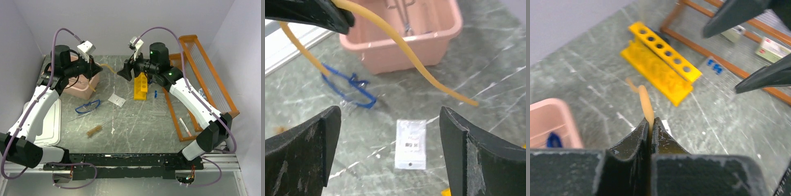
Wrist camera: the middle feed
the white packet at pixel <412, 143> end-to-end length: 96 mm
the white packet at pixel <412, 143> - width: 60 mm
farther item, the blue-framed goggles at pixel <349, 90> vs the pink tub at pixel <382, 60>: the blue-framed goggles
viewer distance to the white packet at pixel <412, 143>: 455 mm
